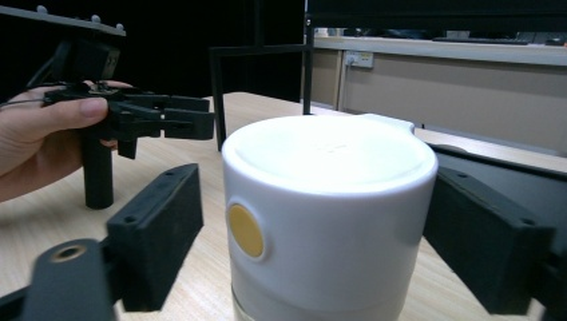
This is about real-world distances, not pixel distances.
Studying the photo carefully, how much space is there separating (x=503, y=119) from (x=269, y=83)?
109.0cm

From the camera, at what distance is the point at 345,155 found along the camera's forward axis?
0.242 ft

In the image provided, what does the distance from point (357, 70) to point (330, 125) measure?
1.779 metres

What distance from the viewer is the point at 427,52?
1417mm

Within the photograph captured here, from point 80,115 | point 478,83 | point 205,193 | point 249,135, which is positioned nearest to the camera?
point 249,135

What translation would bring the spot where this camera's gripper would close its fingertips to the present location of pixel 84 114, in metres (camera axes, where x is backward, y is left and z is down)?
(-0.098, 0.153, -0.043)

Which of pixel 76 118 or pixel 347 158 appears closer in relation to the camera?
pixel 347 158

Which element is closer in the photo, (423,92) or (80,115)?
(80,115)

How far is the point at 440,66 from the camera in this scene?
1401 millimetres

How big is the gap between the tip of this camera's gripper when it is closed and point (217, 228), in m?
0.163

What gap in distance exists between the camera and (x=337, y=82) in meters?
1.857

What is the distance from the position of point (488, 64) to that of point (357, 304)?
1.554m

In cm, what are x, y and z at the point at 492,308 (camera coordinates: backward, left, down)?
(-6.5, -4.7, 3.3)

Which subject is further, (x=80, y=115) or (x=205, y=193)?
(x=205, y=193)

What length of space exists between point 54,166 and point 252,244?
262mm

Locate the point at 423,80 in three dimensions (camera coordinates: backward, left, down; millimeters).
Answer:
(-1478, -718, -414)

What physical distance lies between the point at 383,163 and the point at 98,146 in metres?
0.263

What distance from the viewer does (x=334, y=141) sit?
0.083 m

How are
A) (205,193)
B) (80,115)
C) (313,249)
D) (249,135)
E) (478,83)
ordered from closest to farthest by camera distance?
(313,249) → (249,135) → (80,115) → (205,193) → (478,83)

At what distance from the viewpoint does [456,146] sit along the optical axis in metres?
0.438

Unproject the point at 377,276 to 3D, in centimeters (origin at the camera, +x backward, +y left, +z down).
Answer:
(-6.6, -2.2, 2.6)

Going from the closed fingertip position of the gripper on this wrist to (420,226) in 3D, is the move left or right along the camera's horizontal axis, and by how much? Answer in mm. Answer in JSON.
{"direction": "right", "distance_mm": 20}

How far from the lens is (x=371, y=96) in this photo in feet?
5.652

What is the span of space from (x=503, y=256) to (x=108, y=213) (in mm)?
293

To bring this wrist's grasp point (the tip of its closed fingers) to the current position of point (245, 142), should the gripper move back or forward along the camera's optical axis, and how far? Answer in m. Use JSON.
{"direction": "back", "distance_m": 0.033}

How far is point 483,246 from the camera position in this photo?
0.066m

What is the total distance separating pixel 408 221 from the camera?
64mm
